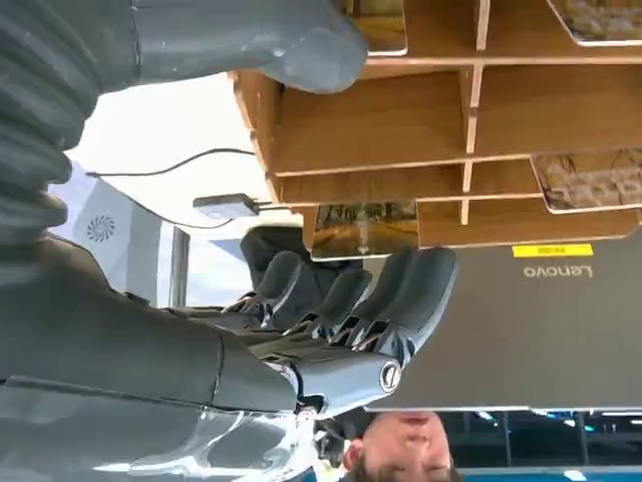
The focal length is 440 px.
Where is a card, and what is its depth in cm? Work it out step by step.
Pixel: (371, 230)
Edges: (314, 233), (418, 229)
Span in the image = sqrt((418 - 314)^2 + (233 - 229)^2) = 104 px
Real span: about 5.3 cm
Depth = focal length * real span / span in the image = 440 * 5.3 / 104 = 22.4 cm
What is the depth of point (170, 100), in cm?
32.7
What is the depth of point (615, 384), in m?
0.338
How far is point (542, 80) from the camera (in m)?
0.223
